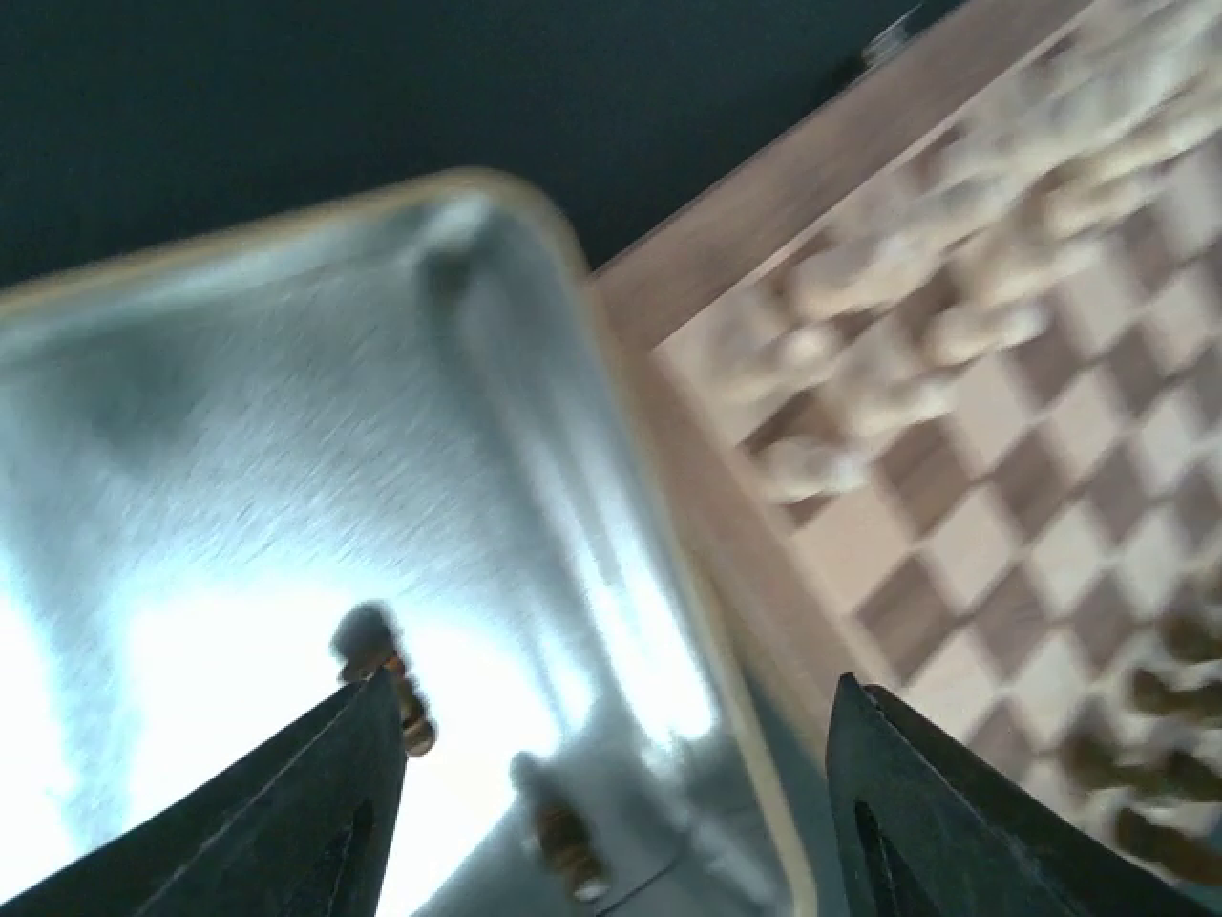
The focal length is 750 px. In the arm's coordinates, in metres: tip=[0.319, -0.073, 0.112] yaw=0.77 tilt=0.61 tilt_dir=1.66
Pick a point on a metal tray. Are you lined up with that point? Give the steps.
Metal tray: pixel (287, 421)
Spot straight below the gripper: (459, 600)
Gap right in the picture ≈ -0.040 m
Gap up in the picture ≈ 0.043 m
Picture right, in the arm's axes = (cos(yaw), sin(yaw)) = (cos(0.77), sin(0.77)) = (0.718, 0.696)
Picture up, in the arm's axes = (-sin(yaw), cos(yaw)) = (-0.696, 0.718)
Move = gap right · picture right + gap up · picture up = -0.040 · (0.718, 0.696) + 0.043 · (-0.696, 0.718) = (-0.059, 0.003) m
Goal = tip + move = (0.319, -0.073) + (-0.059, 0.003) = (0.260, -0.070) m
Length of the move = √((-0.059)² + 0.003²) = 0.059 m
Lined up (within 0.02 m)? 0.059 ≥ 0.02, so no
